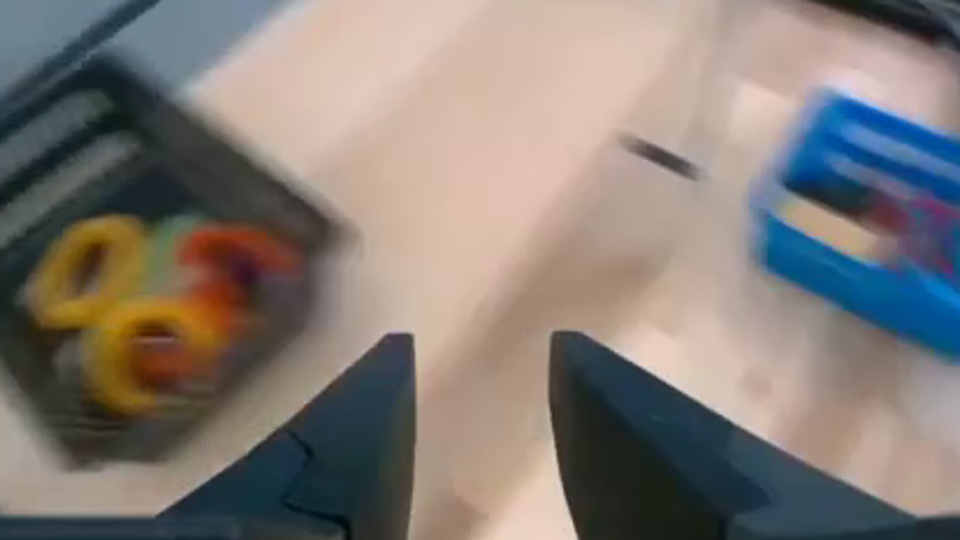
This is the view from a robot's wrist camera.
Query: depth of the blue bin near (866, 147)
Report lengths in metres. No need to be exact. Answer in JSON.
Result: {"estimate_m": 0.46}
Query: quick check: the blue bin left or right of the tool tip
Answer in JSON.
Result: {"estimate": "right"}
